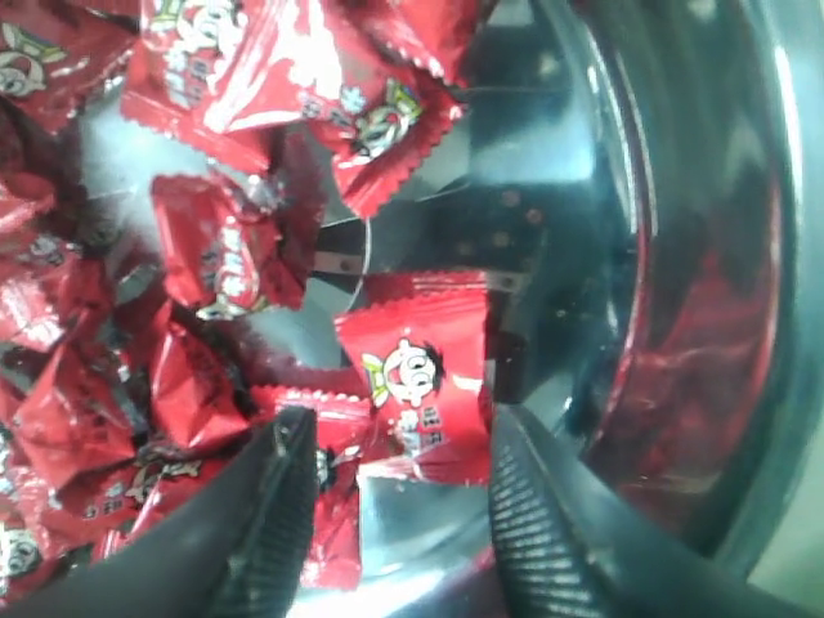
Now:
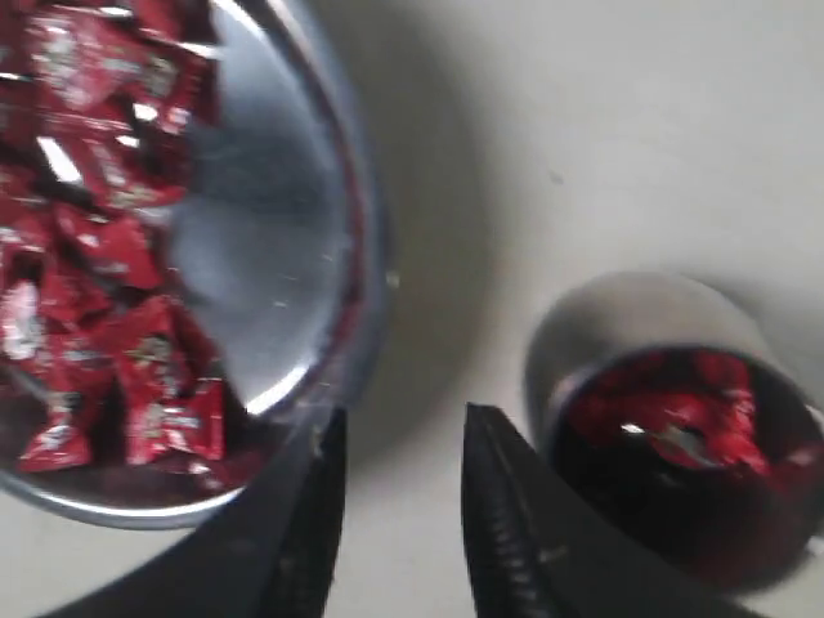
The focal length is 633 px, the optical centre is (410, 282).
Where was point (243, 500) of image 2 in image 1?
on the gripper
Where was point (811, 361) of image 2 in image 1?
out of view
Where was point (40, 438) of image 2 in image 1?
out of view
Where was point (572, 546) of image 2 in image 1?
on the gripper
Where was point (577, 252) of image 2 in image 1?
out of view
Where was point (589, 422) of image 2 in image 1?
out of view
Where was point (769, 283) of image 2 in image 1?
out of view
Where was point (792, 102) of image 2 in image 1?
out of view
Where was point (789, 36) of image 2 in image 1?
out of view
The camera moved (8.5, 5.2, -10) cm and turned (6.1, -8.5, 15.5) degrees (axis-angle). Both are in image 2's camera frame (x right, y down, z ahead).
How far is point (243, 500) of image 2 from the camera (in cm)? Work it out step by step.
In image 1: it moves with the camera, so can't triangulate
Estimated depth ≈ 8.3 cm
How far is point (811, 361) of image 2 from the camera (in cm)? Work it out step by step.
In image 1: out of view, so can't triangulate
Estimated depth ≈ 21.0 cm
